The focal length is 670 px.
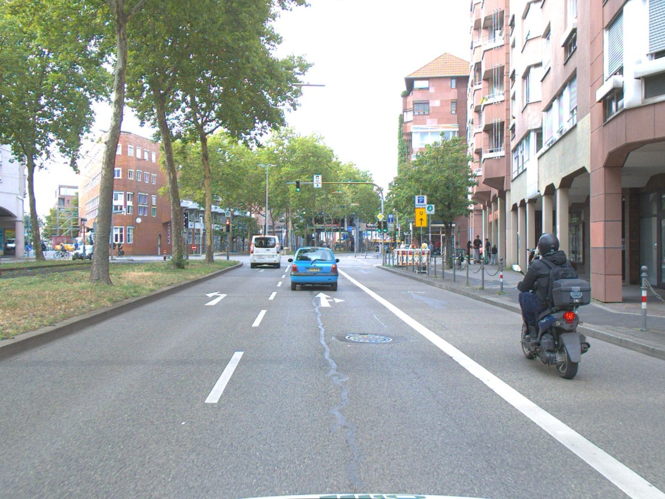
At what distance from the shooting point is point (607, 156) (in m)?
15.7

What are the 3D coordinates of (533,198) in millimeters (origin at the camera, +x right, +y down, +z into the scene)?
(8922, -2167, 29679)

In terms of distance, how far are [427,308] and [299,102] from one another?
2939 cm

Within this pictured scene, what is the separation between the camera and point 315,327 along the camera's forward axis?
12.1 metres

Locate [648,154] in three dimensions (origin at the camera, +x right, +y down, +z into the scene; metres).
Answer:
(7.31, -2.08, 15.43)

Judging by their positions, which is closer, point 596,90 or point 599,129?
point 599,129

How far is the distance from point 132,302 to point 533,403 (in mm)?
10867

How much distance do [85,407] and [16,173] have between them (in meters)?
72.8

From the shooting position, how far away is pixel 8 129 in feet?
161

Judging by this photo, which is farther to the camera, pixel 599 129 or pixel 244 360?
pixel 599 129

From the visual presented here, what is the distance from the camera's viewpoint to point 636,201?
22597 mm

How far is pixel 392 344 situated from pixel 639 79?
7.98m

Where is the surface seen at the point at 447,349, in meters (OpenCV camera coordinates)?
(1.66, 1.38, 9.71)

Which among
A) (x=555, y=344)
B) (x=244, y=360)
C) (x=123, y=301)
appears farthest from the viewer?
(x=123, y=301)

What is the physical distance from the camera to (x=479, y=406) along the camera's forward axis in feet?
21.2

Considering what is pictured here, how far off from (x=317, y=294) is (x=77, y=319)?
8.69 metres

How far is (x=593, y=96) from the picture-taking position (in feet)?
55.7

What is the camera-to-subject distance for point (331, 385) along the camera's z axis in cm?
728

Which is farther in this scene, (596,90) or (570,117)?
(570,117)

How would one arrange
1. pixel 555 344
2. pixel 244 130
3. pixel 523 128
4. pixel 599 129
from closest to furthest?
1. pixel 555 344
2. pixel 599 129
3. pixel 523 128
4. pixel 244 130

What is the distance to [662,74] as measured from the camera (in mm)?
13322

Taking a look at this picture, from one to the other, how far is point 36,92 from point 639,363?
4104 centimetres

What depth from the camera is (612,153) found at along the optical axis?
15.5 meters
